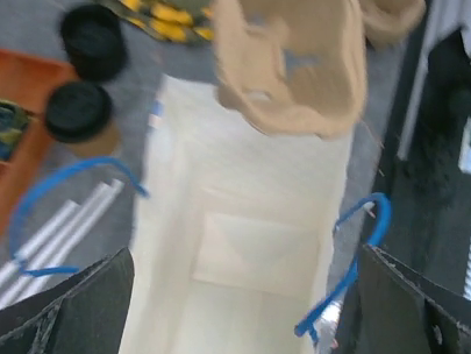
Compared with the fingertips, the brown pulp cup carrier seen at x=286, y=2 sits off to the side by 2.4 centimeters to the right.
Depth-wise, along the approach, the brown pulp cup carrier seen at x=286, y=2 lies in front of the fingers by 17.2 centimeters.
